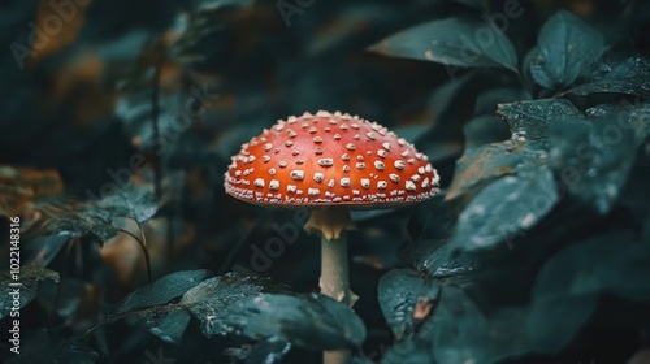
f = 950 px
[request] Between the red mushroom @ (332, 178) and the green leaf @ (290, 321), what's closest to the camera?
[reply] the green leaf
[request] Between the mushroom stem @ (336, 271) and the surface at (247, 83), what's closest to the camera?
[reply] the mushroom stem @ (336, 271)
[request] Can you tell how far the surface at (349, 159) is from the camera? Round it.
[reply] 47 centimeters
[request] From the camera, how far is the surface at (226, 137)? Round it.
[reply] 70 centimeters
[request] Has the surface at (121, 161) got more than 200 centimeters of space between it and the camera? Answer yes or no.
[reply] no
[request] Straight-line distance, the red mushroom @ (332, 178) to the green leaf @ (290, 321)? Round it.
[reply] 11 centimeters
